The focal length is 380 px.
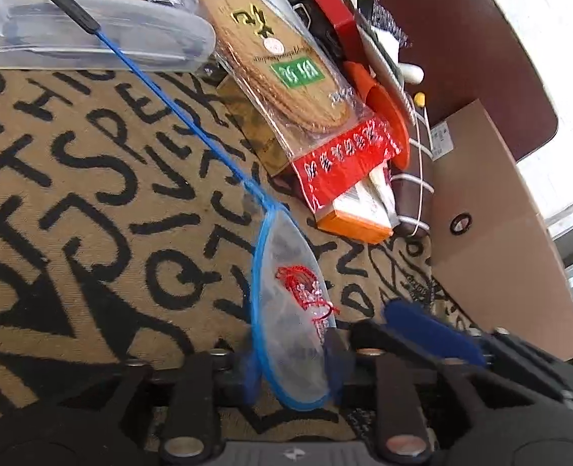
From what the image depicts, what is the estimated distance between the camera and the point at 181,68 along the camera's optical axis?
0.228 metres

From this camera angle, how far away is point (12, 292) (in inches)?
3.89

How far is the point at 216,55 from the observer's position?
0.236 m

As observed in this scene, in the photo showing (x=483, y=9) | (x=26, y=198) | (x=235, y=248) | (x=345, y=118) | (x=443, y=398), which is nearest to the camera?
(x=443, y=398)

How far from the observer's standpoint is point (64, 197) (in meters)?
0.131

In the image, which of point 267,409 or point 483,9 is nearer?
point 267,409

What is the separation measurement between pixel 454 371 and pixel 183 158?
16.7 cm

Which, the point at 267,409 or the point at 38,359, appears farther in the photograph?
the point at 267,409

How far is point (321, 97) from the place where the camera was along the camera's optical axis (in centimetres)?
25.7

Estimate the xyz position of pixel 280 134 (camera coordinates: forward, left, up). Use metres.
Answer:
(0.235, 0.004, 0.063)

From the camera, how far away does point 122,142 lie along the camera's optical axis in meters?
0.168

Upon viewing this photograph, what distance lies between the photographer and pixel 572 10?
0.371m

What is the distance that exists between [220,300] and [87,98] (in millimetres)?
122

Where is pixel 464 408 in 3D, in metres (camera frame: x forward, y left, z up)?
(0.065, -0.036, -0.036)

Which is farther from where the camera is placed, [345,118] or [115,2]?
[345,118]

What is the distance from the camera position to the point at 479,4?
1.255 ft

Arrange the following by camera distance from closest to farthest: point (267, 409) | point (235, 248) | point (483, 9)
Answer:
1. point (267, 409)
2. point (235, 248)
3. point (483, 9)

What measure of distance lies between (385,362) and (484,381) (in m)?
0.027

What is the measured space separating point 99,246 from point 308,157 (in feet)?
0.482

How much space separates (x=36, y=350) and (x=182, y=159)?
0.128 metres

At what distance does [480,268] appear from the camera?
32.8 cm

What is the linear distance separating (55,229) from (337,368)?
0.111 meters

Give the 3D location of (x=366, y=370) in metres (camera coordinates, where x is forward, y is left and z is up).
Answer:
(0.095, -0.022, -0.037)
